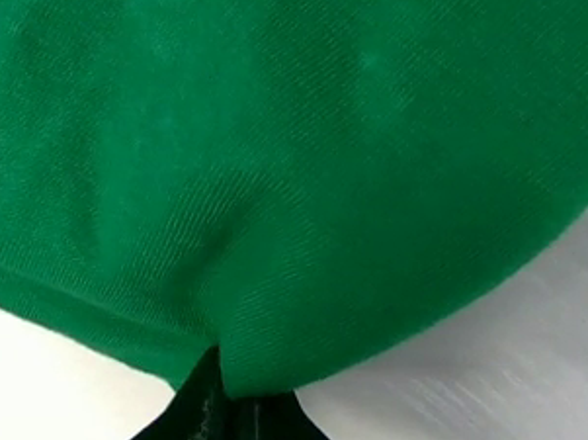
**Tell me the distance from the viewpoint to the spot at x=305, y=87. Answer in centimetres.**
10.6 cm

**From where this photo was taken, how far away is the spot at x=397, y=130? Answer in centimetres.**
10.5 cm

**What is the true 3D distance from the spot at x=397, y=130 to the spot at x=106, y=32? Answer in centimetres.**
4.4 cm

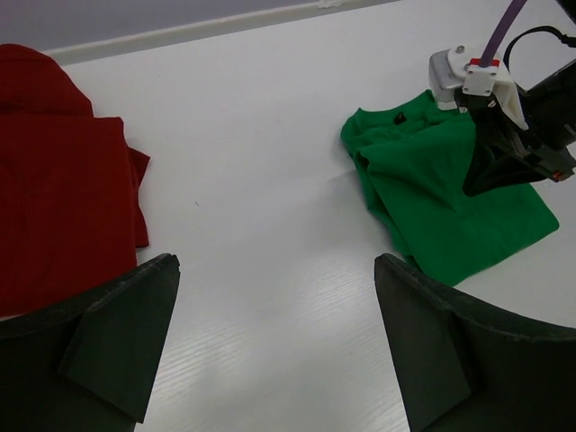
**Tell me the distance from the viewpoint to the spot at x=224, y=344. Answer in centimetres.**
33.9 cm

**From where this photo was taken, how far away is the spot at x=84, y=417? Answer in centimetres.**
8.2 cm

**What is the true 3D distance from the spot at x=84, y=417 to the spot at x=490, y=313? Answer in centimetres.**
9.8 cm

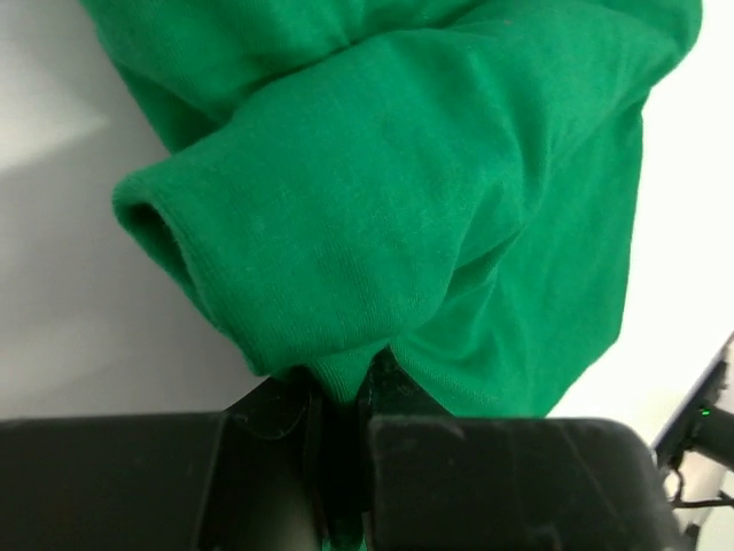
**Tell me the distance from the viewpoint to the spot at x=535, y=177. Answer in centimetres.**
13.4 cm

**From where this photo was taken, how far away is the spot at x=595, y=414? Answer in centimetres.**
35.2 cm

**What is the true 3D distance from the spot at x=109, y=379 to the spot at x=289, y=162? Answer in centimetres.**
7.4 cm

